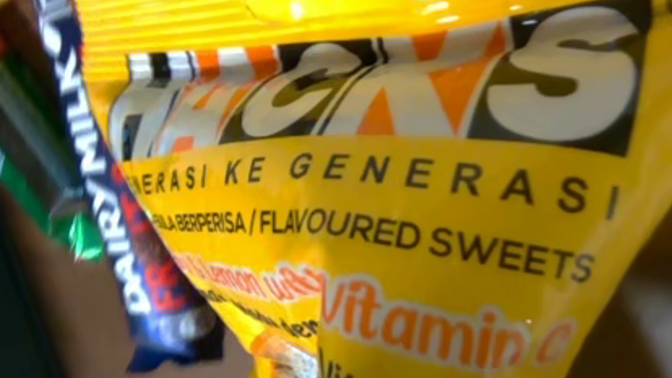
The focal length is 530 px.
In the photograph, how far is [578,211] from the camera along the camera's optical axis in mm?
62

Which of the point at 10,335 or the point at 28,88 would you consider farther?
the point at 10,335

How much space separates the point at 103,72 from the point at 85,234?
7.0 cm

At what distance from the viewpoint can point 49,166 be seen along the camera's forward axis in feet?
0.567

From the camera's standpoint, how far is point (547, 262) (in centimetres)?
6.1

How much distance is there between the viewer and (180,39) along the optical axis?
0.380ft

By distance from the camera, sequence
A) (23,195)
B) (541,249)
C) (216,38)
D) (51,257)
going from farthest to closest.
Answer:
(51,257) > (23,195) > (216,38) > (541,249)

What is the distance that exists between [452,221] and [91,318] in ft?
0.657

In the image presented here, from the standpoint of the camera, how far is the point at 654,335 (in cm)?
9.0

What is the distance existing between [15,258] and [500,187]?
24.6 cm

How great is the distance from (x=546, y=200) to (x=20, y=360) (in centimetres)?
25.9

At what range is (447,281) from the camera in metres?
0.064

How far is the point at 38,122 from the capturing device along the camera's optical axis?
177mm

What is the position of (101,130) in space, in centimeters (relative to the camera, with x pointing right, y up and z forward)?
(-6.0, 1.5, 14.3)

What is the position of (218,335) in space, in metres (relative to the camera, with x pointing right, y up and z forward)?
(-0.034, -0.043, 0.156)

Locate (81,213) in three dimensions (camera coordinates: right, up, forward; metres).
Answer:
(-0.081, -0.008, 0.177)

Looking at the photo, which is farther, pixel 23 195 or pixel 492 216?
pixel 23 195

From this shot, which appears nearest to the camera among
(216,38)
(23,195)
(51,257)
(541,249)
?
(541,249)

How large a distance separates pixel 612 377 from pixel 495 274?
0.056 m

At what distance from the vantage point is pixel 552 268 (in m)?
0.061

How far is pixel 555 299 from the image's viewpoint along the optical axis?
0.199 ft

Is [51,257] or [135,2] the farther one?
[51,257]
